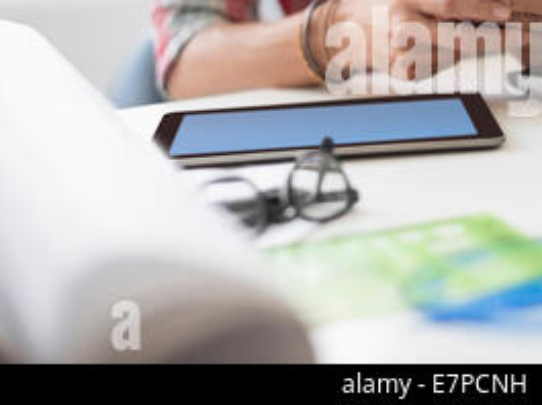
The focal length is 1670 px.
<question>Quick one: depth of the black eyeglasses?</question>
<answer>96.0 centimeters</answer>
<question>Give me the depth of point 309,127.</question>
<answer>110.1 centimeters</answer>
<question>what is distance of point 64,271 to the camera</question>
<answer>72.8 centimeters</answer>
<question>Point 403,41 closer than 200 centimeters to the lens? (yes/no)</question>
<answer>yes</answer>
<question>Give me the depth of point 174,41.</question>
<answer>140.4 centimeters</answer>
